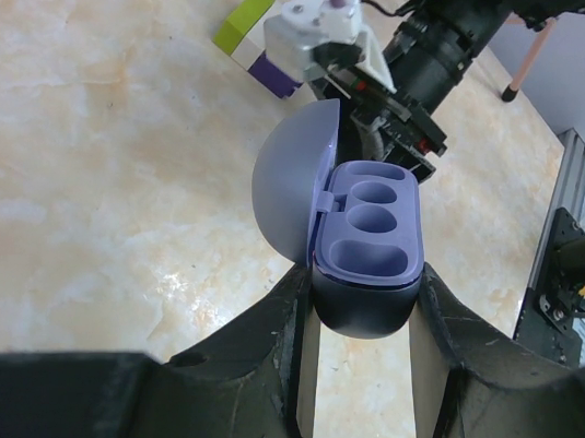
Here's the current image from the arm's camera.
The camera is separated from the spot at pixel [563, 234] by 62.5 cm.
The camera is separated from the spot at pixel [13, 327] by 28.7 cm.
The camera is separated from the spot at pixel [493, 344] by 7.8 cm.
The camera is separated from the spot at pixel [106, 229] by 32.9 cm.
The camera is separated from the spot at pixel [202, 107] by 39.8 cm.
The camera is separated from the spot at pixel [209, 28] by 43.0 cm.
